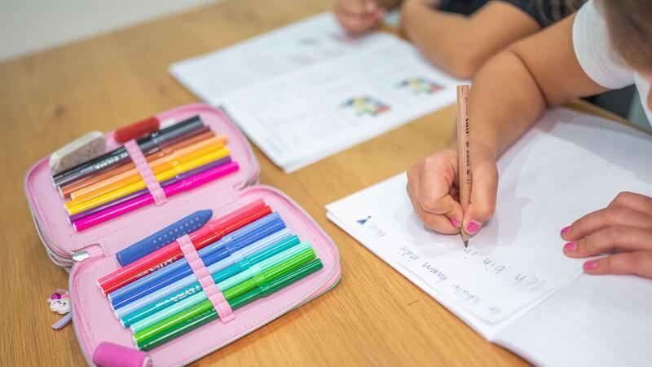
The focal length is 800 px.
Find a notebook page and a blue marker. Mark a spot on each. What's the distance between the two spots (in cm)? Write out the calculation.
Notebook page: at (429, 289), depth ≈ 57.3 cm
Blue marker: at (205, 256), depth ≈ 59.2 cm
Offset in the image plane ≈ 16.5 cm
Depth offset = 59.2 − 57.3 = 1.9 cm
Straight-line distance = √(offset in the image plane² + depth offset²) = √(16.5² + 1.9²) = 16.6 cm
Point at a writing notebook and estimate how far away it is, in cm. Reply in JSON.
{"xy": [316, 86], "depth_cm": 85.4}
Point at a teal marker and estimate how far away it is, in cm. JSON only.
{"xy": [227, 285], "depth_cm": 56.9}
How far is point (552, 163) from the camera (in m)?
0.67
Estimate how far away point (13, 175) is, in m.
0.78
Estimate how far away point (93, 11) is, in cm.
107.4
